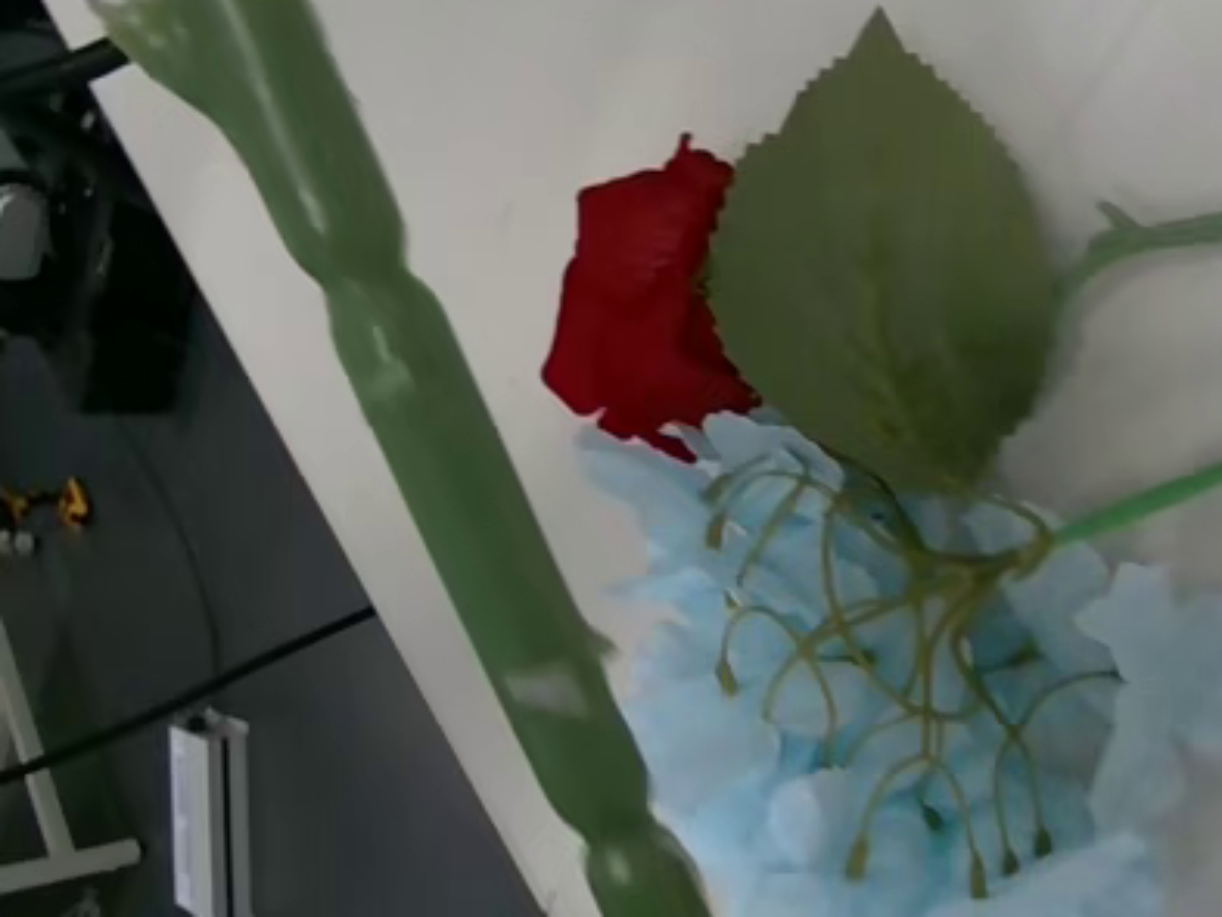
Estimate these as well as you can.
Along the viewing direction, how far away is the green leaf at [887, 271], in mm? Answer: Approximately 285 mm.
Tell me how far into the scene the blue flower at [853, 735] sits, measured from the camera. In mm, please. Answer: It's about 264 mm away.
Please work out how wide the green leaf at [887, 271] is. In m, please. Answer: Roughly 0.089 m.
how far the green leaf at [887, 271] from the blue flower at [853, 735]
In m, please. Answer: 0.107 m
